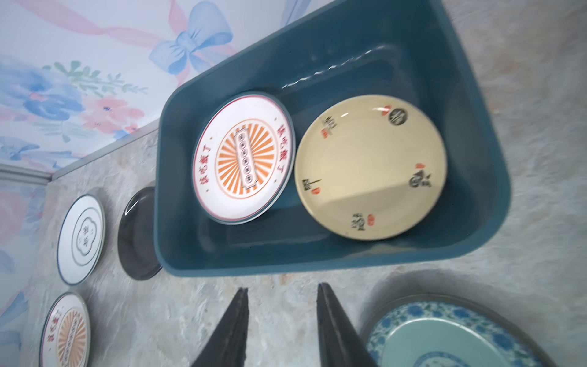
**I'm aiming for the teal bin at column 365, row 46: left or right from here?**
The teal bin at column 365, row 46? right.

**So if I just push forward from here, do I pass within 2 inches of the pale yellow plate at column 370, row 170?**
nope

**How far is it from the fingertips to the black plate at column 139, row 261? Roughly is fine.**
approx 15 inches

**Robot, how far up or down in your own frame do you need to shift to line up with the teal bin at column 365, row 46? Roughly is fine.**
Just 5 inches up.

**The pale yellow plate at column 370, row 170 — how far ahead of the fingertips along the approach axis? Roughly is fine.**
6 inches from the fingertips.

**How far forward, along the gripper's axis, is the teal bin at column 365, row 46 from the tips of the jaws? Roughly is fine.**
Approx. 9 inches.

